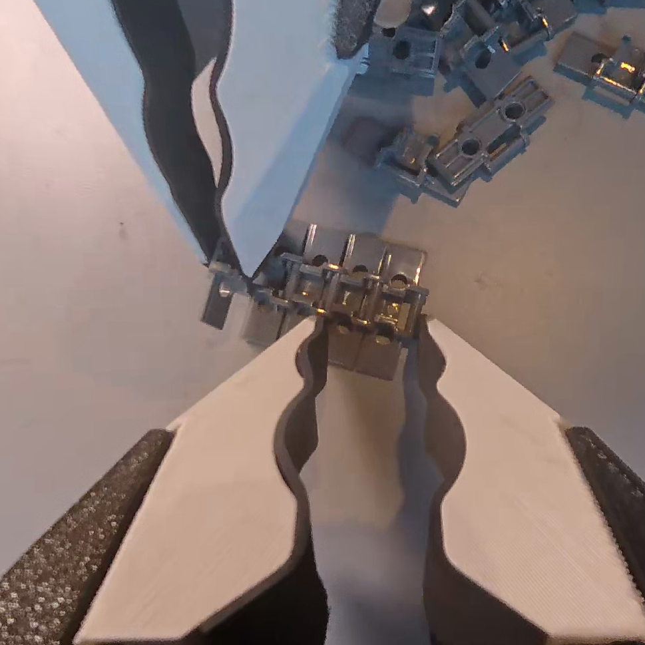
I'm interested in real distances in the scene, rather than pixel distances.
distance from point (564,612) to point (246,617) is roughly 3.9 centimetres
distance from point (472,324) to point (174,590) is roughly 11.1 centimetres
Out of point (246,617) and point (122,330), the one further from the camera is point (122,330).
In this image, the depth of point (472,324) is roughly 15.3 centimetres.
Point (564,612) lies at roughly 5.9 centimetres from the camera.
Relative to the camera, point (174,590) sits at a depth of 6.7 centimetres.
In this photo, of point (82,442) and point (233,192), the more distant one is point (82,442).
